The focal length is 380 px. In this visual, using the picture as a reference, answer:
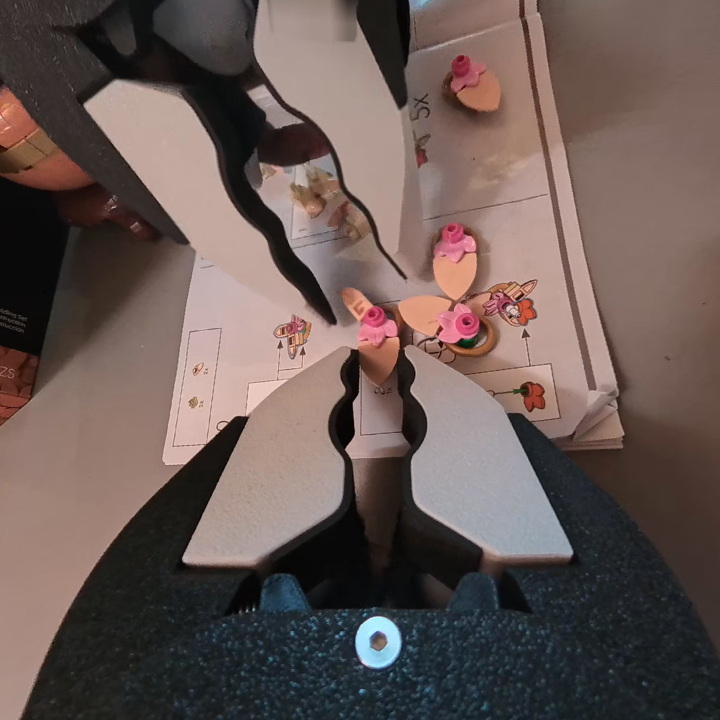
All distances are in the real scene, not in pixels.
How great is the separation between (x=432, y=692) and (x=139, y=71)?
0.150 metres

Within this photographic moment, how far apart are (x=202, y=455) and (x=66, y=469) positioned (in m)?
0.150

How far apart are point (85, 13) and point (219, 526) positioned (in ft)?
0.384

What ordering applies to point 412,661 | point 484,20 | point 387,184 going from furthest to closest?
point 484,20 > point 387,184 > point 412,661

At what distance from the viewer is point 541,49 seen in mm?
171

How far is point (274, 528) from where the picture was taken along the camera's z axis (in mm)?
68

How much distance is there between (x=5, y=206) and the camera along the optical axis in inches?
8.56

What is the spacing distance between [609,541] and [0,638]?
0.797 ft

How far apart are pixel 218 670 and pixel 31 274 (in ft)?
0.835

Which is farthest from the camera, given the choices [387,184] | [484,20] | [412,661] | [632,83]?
[484,20]

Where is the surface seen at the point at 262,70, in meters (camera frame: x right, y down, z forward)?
(-0.024, -0.073, 0.102)

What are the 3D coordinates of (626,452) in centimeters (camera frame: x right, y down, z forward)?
(8.3, 2.9, 11.3)

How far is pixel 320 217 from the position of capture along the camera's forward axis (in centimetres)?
18.4

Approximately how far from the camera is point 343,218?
0.175m

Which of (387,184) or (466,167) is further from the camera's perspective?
(466,167)

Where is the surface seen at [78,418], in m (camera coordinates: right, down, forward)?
(-0.138, 0.030, 0.196)

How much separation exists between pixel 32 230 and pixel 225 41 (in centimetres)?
18.1

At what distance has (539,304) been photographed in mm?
136

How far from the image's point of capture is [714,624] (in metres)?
0.093

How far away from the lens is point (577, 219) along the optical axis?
0.142 meters

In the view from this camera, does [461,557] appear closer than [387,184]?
Yes

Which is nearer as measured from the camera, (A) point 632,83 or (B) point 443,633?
(B) point 443,633

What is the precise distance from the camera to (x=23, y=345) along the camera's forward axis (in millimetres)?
213
